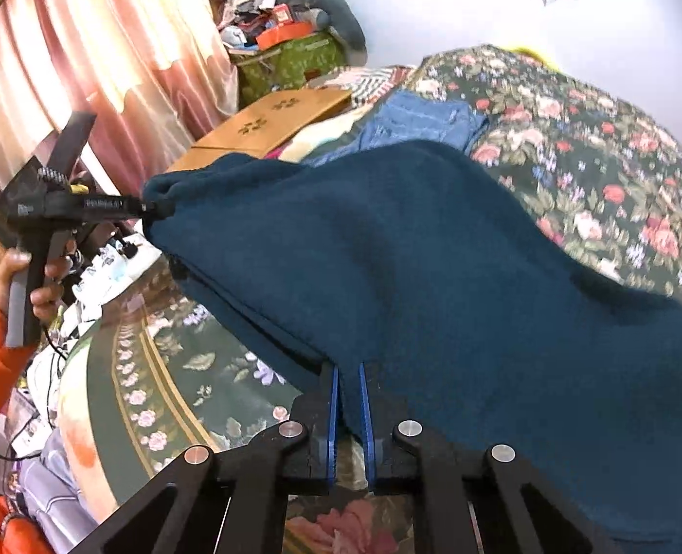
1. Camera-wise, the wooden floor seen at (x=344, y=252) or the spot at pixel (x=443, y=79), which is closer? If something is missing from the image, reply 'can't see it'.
can't see it
2. What distance separates the spot at pixel (x=495, y=157) from the camera, in millimetres?
around 282 millimeters
3. Which of the spot at pixel (x=326, y=481) or the pants seen at (x=450, y=276) is the shorter distance from the camera? If something is missing from the image, reply 'can't see it'.
the spot at pixel (x=326, y=481)
